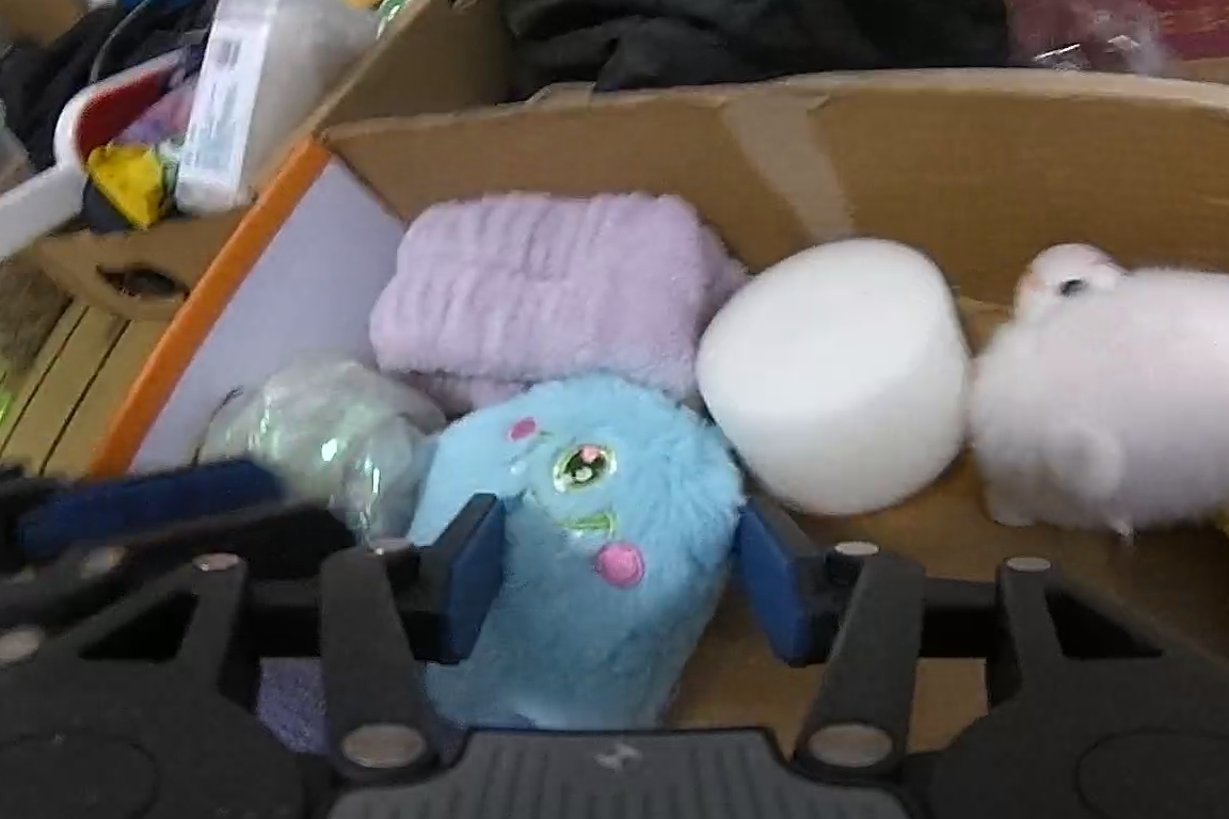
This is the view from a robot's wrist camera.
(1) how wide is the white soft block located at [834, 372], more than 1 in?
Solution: Yes.
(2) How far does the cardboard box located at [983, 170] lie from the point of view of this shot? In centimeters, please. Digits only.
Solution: 16.3
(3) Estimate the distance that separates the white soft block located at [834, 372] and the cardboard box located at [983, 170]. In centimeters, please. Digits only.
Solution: 5.8
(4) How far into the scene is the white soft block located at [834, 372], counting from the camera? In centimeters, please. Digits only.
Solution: 15.9
